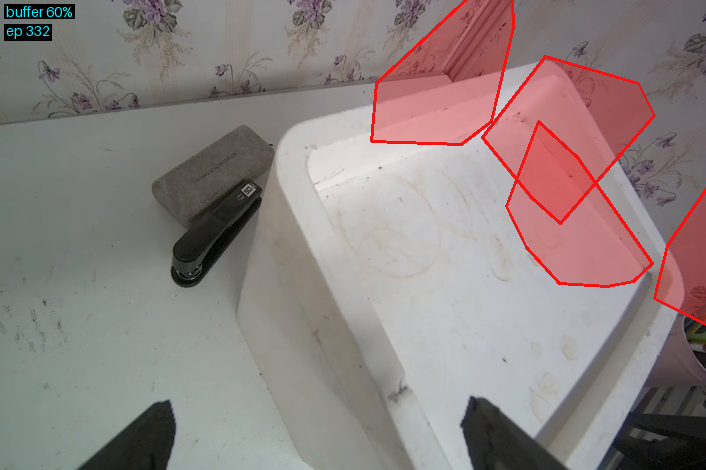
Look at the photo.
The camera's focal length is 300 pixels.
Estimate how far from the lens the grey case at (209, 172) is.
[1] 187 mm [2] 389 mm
[2] 389 mm
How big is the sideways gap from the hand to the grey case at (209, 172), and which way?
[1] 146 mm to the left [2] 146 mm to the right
[1] 146 mm to the left
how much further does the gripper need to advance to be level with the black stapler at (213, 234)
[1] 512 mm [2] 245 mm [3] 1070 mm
[2] 245 mm
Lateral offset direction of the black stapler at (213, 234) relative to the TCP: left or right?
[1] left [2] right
[1] left
